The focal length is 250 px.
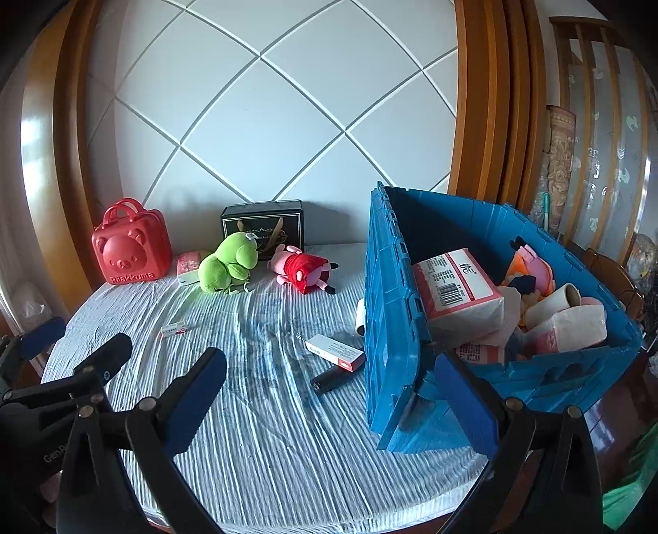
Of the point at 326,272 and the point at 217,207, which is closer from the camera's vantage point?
the point at 326,272

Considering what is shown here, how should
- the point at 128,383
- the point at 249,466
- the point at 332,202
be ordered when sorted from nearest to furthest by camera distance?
the point at 249,466
the point at 128,383
the point at 332,202

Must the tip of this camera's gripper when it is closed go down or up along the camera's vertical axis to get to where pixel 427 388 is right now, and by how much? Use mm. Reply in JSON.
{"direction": "down", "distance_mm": 43}

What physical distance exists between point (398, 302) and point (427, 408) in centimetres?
10.6

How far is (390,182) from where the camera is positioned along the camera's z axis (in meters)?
0.92

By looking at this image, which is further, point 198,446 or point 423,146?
point 423,146

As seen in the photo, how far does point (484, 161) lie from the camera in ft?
2.58

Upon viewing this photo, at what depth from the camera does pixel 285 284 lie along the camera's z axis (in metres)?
0.75

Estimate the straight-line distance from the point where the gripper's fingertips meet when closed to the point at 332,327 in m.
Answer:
0.49

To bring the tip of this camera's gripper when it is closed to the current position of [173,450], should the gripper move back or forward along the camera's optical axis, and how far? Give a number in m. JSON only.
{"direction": "back", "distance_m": 0.072}

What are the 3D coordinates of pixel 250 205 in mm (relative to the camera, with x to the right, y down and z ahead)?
(-281, -262, 849)

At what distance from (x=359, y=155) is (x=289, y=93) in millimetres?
340

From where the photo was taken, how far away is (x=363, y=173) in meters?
0.88

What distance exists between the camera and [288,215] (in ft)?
2.59

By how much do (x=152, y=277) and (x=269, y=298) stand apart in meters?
0.45

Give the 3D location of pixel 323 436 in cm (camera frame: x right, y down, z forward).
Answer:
(-0.9, 27.3, 37.7)

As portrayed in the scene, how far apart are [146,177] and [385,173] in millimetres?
927

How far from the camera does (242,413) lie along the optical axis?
0.40 m

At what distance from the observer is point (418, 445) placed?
0.960ft

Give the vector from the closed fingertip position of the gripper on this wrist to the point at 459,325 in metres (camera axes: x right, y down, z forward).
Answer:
(0.124, 0.008, 0.087)

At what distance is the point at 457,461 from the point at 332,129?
0.98 meters

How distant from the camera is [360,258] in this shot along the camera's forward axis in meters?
0.90

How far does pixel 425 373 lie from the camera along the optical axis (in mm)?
159

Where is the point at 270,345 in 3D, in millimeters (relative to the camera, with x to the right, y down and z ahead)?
(-133, 152, 551)

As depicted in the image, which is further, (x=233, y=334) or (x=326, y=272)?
(x=326, y=272)

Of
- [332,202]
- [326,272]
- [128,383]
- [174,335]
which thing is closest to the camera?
[128,383]

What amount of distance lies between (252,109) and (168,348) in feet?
2.55
